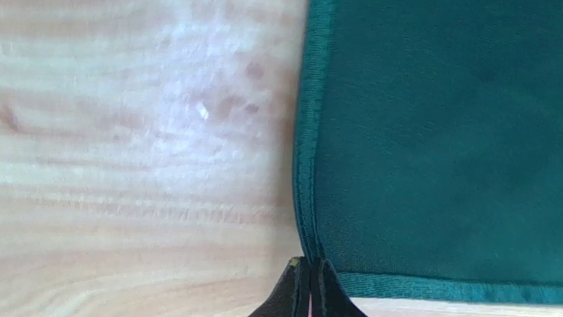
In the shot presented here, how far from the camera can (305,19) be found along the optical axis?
0.149 m

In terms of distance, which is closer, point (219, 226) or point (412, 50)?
point (412, 50)

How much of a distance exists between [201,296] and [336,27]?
0.105 m

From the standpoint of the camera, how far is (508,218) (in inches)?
6.46

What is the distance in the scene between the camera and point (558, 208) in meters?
0.163

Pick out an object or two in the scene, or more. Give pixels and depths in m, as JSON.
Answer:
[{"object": "napkin", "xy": [552, 112], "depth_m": 0.153}]

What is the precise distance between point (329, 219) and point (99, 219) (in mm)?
79

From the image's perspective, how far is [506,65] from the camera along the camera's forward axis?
150 millimetres

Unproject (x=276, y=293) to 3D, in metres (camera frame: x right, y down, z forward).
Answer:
(-0.001, 0.031, 0.110)

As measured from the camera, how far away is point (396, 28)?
148 mm

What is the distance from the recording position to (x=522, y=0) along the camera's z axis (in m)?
0.144

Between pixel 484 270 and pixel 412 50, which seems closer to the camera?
pixel 412 50

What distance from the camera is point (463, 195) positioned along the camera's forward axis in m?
0.162

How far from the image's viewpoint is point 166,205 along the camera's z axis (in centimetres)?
16.9

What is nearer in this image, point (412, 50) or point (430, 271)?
point (412, 50)

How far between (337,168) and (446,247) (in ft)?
0.160

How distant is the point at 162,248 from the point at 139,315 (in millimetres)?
31

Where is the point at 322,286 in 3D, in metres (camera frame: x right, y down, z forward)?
(0.010, 0.030, 0.114)
